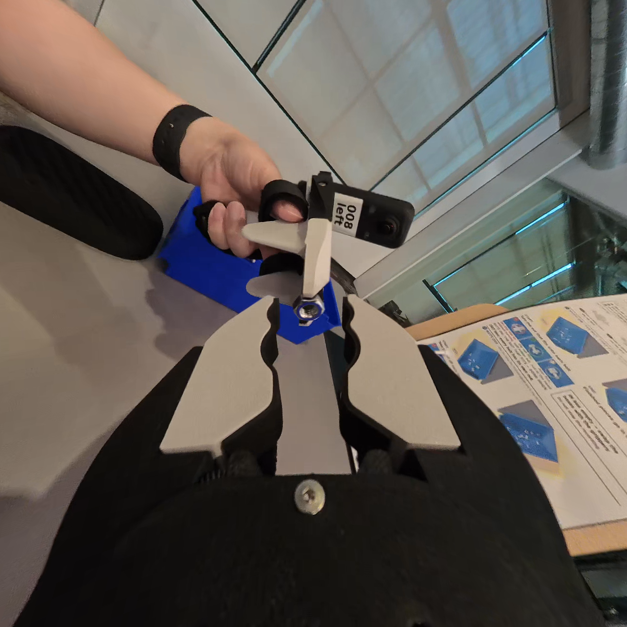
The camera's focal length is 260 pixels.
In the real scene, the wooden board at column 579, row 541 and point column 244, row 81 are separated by 9.8 ft, point to point.
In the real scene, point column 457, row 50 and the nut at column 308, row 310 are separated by 11.0 ft, point to point.
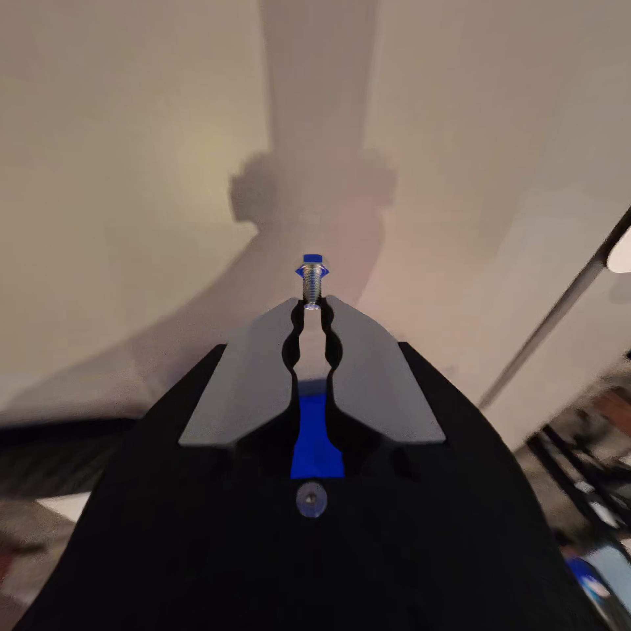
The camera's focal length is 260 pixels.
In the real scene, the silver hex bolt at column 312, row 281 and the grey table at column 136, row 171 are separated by 0.3 ft, point to point.
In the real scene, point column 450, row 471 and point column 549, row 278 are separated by 0.8 ft, point to point.
